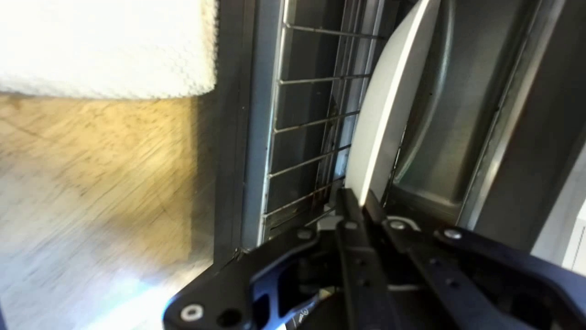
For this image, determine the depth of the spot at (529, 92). 0.153 metres
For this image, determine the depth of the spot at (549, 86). 0.147 metres
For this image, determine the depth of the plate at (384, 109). 0.150 metres
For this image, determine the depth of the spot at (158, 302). 0.262 metres
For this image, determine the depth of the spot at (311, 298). 0.123 metres
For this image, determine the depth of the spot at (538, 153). 0.155 metres
